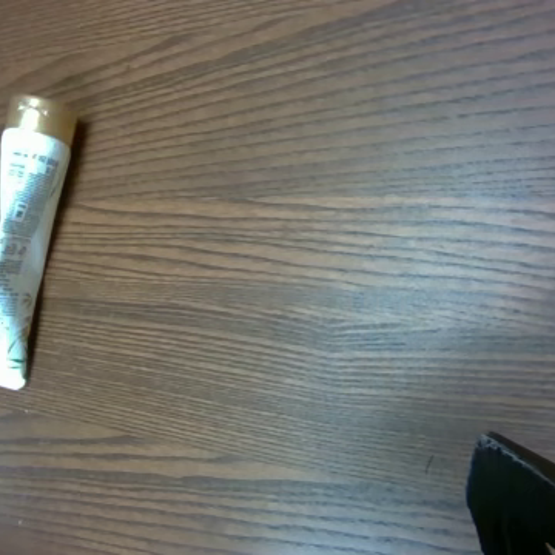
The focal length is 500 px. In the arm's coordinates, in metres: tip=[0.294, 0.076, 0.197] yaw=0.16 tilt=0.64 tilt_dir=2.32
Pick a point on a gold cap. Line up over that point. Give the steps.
Gold cap: at (45, 116)
Spot straight below the gripper: (364, 365)
Gap right in the image ~ -0.205 m
Gap up in the image ~ 0.166 m
Image right, in the arm's axes = (cos(yaw), sin(yaw)) = (cos(0.16), sin(0.16)) = (0.987, 0.159)
Image up, in the arm's axes = (-sin(yaw), cos(yaw)) = (-0.159, 0.987)
Move = gap right * image right + gap up * image up = -0.205 * (0.987, 0.159) + 0.166 * (-0.159, 0.987) = (-0.229, 0.131) m
New position = tip + move = (0.294, 0.076) + (-0.229, 0.131) = (0.065, 0.207) m
Length of the move = sqrt((-0.229)**2 + 0.131**2) = 0.264 m
Already lined up (within 0.02 m)? 0.264 >= 0.02, so no
